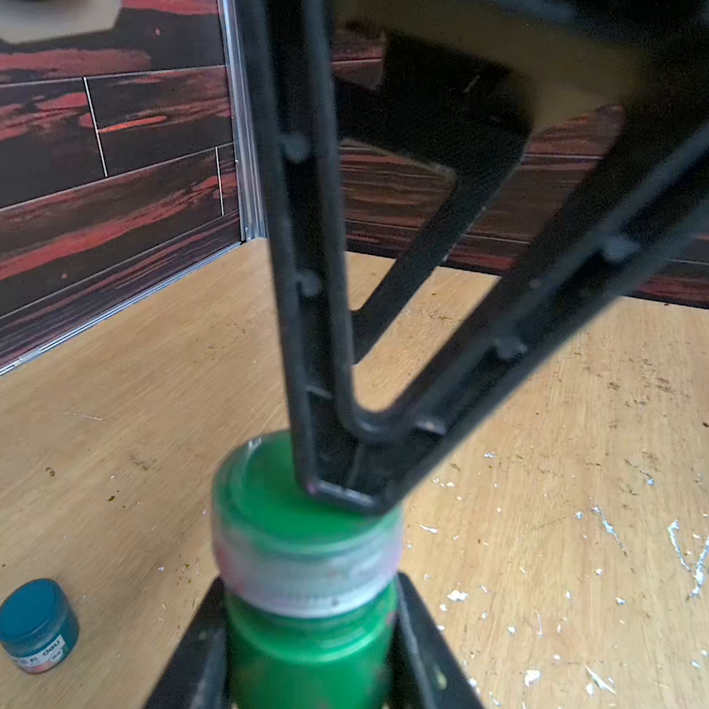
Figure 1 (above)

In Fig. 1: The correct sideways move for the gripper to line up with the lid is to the left.
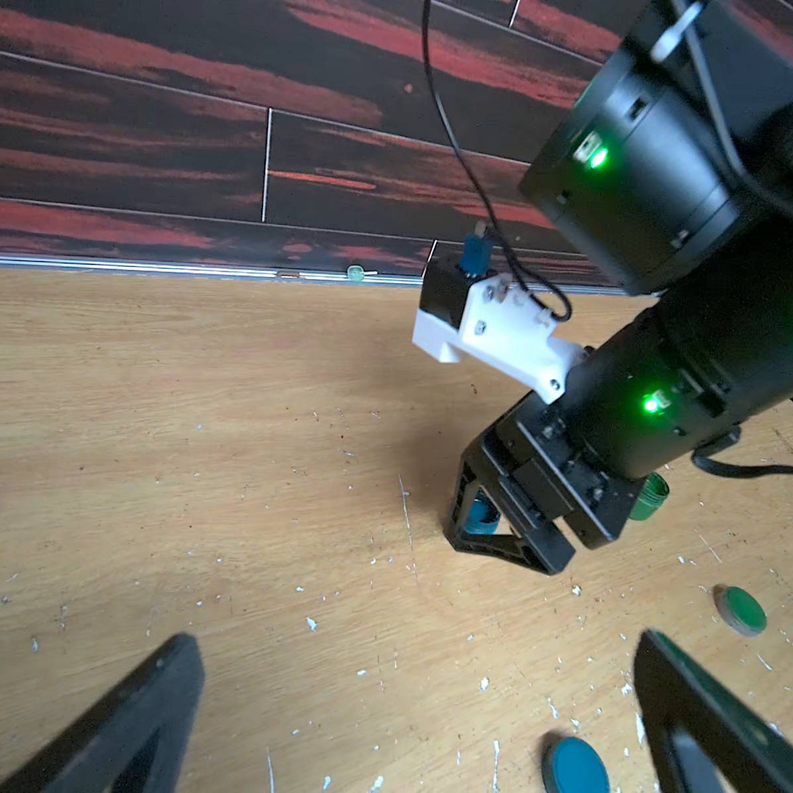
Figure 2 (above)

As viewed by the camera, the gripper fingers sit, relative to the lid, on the left.
